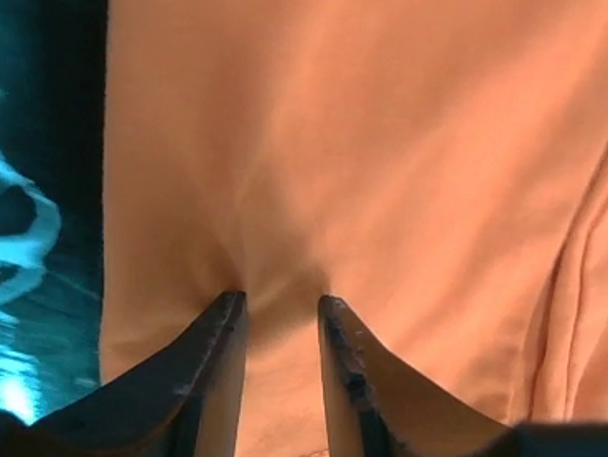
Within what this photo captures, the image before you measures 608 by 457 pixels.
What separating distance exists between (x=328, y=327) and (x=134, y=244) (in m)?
0.043

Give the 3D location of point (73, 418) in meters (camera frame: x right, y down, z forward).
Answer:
(-0.028, 0.023, 0.078)

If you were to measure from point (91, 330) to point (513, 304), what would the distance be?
11.3 centimetres

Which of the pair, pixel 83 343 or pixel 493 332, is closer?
pixel 83 343

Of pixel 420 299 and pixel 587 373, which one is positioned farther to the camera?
pixel 587 373

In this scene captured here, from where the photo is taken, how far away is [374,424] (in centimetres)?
7.9

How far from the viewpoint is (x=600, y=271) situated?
186 millimetres

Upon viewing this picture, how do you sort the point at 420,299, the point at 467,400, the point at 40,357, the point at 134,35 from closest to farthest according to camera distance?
the point at 134,35 → the point at 40,357 → the point at 420,299 → the point at 467,400

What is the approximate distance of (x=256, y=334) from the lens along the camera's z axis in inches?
6.07

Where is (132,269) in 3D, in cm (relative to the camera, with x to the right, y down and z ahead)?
(-3.6, 0.9, 13.4)

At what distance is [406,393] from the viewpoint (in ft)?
0.297

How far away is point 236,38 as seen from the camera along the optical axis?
0.119m

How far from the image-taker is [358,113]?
0.137 m

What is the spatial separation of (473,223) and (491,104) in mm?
31

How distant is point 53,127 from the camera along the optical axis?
4.66 inches

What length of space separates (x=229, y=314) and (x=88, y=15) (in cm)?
6.3

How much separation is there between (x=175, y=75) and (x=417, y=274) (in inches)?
3.13

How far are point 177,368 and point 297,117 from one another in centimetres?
5.8

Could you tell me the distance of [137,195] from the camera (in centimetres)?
12.7

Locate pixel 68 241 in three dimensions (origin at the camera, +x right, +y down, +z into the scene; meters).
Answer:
(-0.049, 0.003, 0.131)

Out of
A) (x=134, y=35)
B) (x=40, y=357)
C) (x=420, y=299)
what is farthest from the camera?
(x=420, y=299)

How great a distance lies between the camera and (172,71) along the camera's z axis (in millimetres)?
118

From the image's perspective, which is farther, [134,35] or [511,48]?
[511,48]
